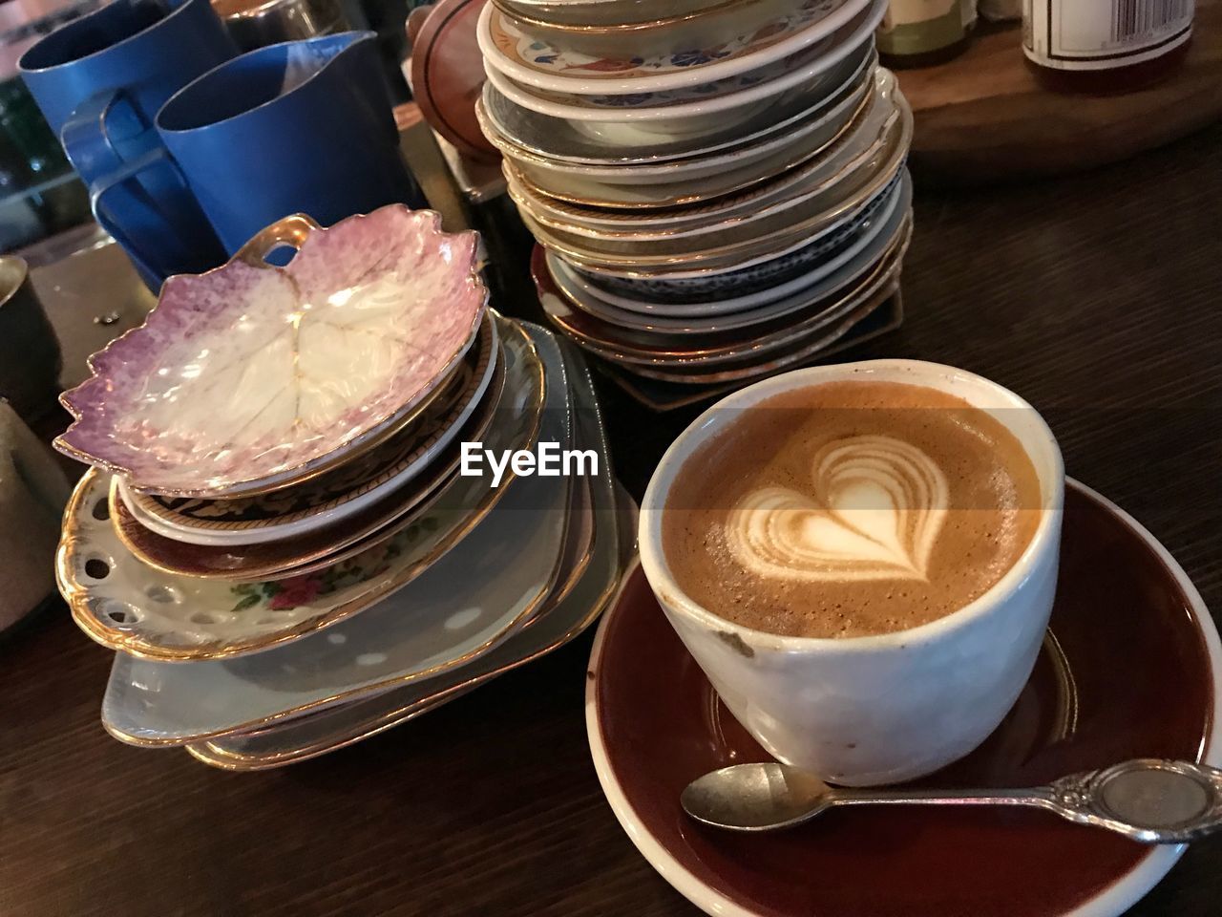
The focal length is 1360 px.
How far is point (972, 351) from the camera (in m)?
0.446
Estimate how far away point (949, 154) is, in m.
0.501
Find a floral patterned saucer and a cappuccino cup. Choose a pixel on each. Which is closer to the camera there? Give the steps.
Floral patterned saucer: at (276, 601), depth ≈ 37.6 cm
Cappuccino cup: at (859, 562), depth ≈ 32.9 cm
Depths: 32.9 < 37.6
Closer: cappuccino cup
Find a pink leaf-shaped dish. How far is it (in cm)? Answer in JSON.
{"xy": [283, 354], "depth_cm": 42.1}
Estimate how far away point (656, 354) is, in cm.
42.8
